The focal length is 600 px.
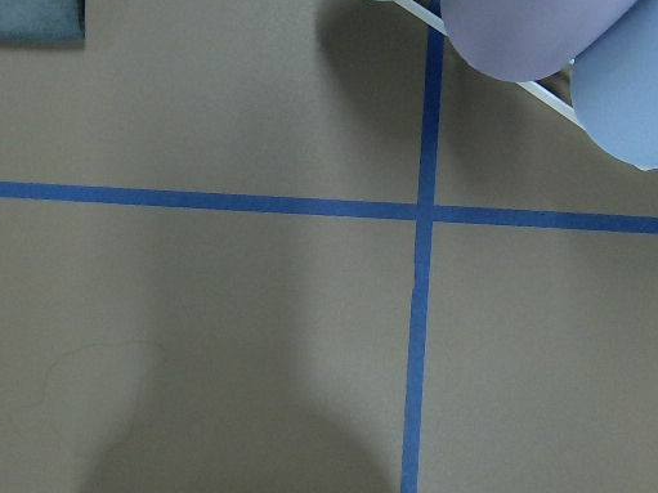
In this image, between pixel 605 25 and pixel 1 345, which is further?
pixel 1 345

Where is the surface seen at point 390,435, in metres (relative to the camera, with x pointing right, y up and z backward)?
(0.037, -0.114, -0.363)

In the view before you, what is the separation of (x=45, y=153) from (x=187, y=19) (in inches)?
4.77

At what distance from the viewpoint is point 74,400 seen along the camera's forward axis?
0.372 m

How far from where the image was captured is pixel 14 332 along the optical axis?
14.69 inches

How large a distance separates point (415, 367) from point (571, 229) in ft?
0.409

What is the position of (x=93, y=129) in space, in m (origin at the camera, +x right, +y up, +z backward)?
(-0.146, 0.073, -0.369)

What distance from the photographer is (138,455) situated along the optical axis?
37.0cm

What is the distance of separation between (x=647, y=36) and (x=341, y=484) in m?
0.289

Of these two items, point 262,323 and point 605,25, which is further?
point 262,323

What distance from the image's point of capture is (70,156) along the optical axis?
1.212 ft

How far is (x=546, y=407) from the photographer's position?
35.8 cm

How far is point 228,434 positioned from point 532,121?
0.264 meters

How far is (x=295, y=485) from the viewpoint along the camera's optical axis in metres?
0.366

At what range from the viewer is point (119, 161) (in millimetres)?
368

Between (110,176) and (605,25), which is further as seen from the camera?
(110,176)

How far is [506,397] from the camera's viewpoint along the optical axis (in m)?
0.359

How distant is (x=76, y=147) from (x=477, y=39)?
247 mm

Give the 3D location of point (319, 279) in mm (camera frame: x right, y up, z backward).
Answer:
(-5, -20, -363)

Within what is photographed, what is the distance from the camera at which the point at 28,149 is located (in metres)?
0.371
